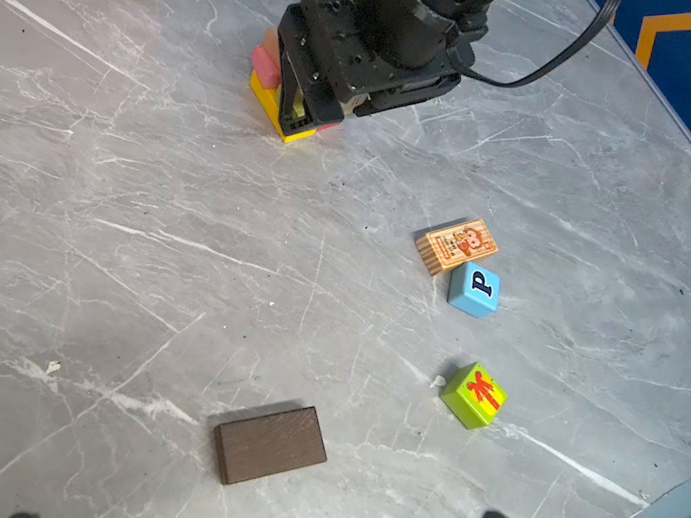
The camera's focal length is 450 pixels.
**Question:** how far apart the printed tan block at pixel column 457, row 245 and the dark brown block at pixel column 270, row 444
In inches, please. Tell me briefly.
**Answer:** Roughly 8.1 inches in a straight line.

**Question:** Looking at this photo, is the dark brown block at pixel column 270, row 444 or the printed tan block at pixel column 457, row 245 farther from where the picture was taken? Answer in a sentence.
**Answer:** The printed tan block is farther.

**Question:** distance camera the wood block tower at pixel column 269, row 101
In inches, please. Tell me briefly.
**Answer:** About 14.1 inches from the camera.

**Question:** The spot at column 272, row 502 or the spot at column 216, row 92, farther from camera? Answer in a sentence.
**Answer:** It would be the spot at column 216, row 92.

